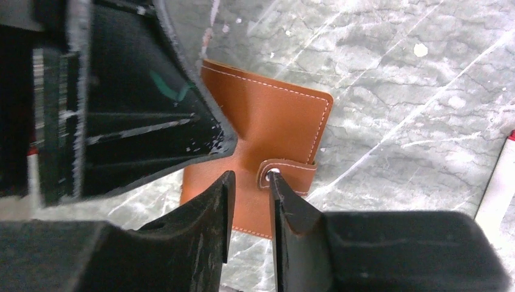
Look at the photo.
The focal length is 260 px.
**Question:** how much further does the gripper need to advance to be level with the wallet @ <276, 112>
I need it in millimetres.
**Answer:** 29

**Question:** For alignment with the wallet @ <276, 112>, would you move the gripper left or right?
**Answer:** right

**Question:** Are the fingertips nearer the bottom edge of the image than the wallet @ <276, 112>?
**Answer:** yes

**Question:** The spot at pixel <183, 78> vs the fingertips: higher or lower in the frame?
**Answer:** higher

